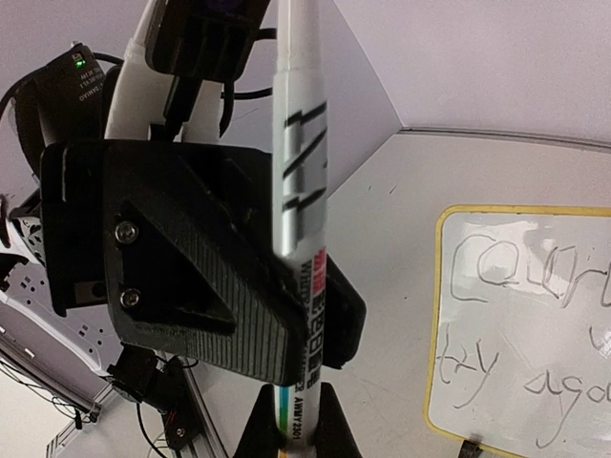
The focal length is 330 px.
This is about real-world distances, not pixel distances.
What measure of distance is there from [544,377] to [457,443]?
12.4cm

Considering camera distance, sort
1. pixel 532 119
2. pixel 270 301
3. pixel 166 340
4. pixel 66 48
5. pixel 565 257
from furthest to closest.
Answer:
pixel 532 119, pixel 66 48, pixel 565 257, pixel 166 340, pixel 270 301

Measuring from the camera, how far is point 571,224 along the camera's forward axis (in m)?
0.164

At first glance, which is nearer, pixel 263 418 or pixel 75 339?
pixel 263 418

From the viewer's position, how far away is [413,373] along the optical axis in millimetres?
337

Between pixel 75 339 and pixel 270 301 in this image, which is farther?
pixel 75 339

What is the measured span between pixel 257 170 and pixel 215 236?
3.8 centimetres

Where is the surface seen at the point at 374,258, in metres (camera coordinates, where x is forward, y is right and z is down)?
(0.518, 0.124, 0.046)

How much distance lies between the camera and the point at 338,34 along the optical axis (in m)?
0.700

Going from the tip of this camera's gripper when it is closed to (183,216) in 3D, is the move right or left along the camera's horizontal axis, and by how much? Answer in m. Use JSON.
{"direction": "left", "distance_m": 0.029}

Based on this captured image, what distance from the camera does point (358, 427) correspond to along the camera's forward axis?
12.71 inches

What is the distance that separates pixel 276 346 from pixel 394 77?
2.655ft

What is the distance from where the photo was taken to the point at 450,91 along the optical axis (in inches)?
24.50

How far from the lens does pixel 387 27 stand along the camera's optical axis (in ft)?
2.026

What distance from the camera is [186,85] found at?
0.354 feet

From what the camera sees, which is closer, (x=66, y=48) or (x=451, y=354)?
(x=451, y=354)

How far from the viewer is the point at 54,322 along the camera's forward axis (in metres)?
0.342

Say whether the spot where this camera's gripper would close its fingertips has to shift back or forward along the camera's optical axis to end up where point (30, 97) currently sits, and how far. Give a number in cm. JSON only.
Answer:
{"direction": "forward", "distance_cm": 2.8}

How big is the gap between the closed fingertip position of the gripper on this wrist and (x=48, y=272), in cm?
9.9

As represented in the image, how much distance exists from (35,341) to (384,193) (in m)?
0.815

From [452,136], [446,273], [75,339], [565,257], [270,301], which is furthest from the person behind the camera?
[452,136]

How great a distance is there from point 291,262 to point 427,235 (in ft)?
1.543

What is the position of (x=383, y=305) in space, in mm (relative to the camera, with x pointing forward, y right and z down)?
(439, 119, 106)

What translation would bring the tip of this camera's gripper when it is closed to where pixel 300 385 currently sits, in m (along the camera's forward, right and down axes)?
(-0.028, -0.002, -0.018)

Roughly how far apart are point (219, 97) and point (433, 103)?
709 mm

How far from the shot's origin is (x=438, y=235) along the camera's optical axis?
0.796 ft

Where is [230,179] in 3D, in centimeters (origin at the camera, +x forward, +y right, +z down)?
(9.8, -2.0, -1.5)
